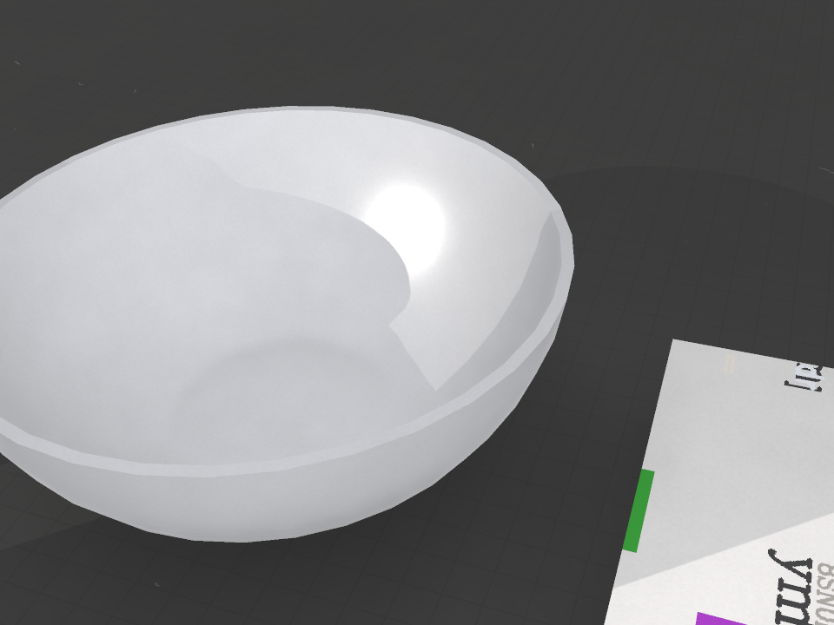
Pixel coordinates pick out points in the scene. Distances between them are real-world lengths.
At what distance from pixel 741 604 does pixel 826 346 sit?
13.1 centimetres

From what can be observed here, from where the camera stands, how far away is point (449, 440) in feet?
0.671

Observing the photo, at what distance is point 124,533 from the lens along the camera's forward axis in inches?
9.97

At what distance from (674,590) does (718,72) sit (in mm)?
322

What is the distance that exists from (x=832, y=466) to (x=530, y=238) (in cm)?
9.6

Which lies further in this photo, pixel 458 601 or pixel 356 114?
pixel 356 114

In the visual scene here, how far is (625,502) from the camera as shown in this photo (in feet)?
0.839

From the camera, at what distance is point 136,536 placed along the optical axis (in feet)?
0.827

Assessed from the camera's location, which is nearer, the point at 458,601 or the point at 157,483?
the point at 157,483

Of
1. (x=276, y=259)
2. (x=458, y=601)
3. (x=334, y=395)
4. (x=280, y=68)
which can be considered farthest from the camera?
(x=280, y=68)

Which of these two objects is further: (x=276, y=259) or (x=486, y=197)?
(x=276, y=259)

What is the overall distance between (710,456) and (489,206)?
0.099 metres

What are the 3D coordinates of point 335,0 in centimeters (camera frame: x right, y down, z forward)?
(-4.5, -17.4, 55.1)

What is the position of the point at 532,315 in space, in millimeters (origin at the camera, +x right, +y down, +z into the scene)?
(30, 1, 258)

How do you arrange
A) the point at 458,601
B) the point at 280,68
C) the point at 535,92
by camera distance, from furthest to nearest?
the point at 280,68
the point at 535,92
the point at 458,601

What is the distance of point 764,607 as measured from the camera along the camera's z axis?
196 millimetres

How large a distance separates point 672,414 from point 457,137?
10.5 cm

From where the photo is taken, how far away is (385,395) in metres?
0.285

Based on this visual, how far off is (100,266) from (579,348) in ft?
0.483

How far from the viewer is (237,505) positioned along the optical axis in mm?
194

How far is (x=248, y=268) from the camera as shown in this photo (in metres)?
0.317

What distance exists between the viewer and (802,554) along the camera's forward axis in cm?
20.5

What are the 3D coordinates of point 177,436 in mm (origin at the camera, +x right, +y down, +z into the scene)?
(-67, 34, 275)
